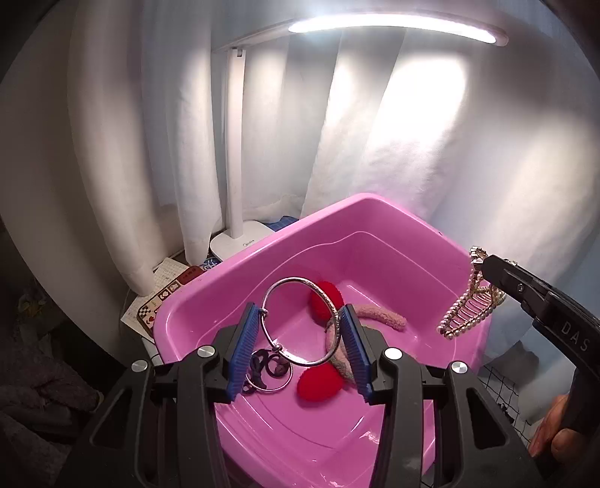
Question: For the spot at (426, 178) and the white desk lamp at (236, 187), which is farther from the camera?
[A] the white desk lamp at (236, 187)
[B] the spot at (426, 178)
Answer: [A] the white desk lamp at (236, 187)

Question: What is the depth value of the spot at (188, 67)?
[A] 10.2cm
[B] 20.2cm
Answer: [B] 20.2cm

Question: Guess how far the pink fuzzy headband at (382, 319) is from the lens.
[A] 58.7cm
[B] 38.4cm
[C] 25.1cm
Answer: [B] 38.4cm

Question: In this image, which is closer: the spot at (367, 66) or the card at (164, 289)?
[A] the card at (164, 289)
[B] the spot at (367, 66)
Answer: [B] the spot at (367, 66)

Question: Tell me whether the spot at (271, 116) is closer to the camera than the spot at (479, 204).
[A] Yes
[B] No
Answer: [B] No

